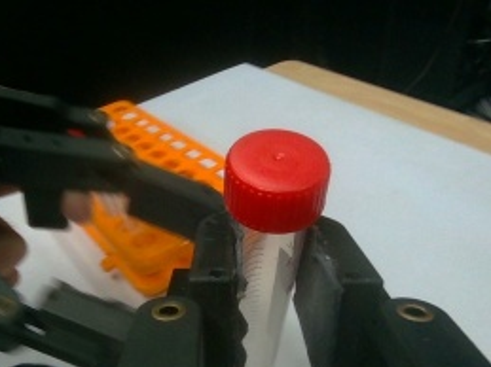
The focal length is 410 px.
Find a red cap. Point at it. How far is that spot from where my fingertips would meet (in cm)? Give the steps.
Where the fingertips would meet: at (259, 250), depth ≈ 11.2 cm
Red cap: at (275, 165), depth ≈ 7.2 cm
Ahead = object depth - fingertip depth = 7.2 - 11.2 = -4.0 cm
Right of the fingertips ≈ 0.0 cm
Down from the fingertips ≈ -1.7 cm
Straight-line distance = √(ahead² + right² + down²) = √((-4.0)² + 0.0² + (-1.7)²) = 4.3 cm
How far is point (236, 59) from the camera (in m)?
1.390
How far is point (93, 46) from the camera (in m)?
1.011
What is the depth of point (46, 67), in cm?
95.3
